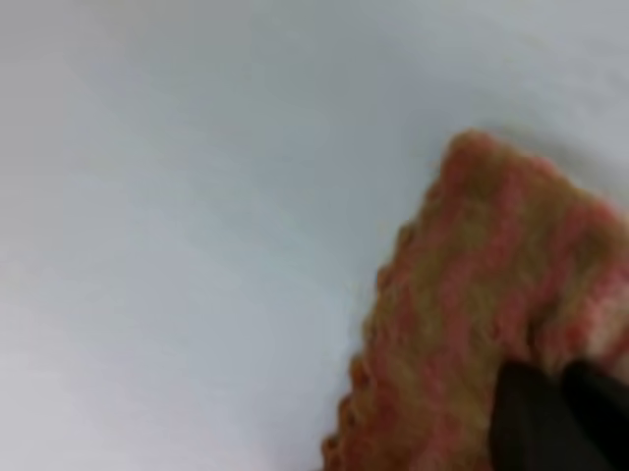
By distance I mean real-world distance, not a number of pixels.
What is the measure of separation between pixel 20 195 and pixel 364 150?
11.1 centimetres

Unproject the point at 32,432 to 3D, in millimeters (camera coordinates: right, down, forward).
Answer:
(-87, 58, 195)

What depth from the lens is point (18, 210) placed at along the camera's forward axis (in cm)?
19.3

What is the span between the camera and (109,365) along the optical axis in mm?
191

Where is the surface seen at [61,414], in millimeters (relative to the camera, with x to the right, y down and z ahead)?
(-78, 52, 193)

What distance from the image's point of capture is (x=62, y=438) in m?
0.19

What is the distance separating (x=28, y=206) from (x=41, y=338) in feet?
0.14

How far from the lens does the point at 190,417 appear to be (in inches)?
7.38

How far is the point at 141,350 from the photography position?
189 mm

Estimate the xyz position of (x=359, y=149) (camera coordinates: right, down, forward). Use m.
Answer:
(0.016, -0.030, 0.172)

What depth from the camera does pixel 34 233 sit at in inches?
7.59

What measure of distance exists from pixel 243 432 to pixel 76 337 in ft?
0.20

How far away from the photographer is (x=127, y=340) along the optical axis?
189 millimetres

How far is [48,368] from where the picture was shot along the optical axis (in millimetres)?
194

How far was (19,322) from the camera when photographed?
0.20 meters
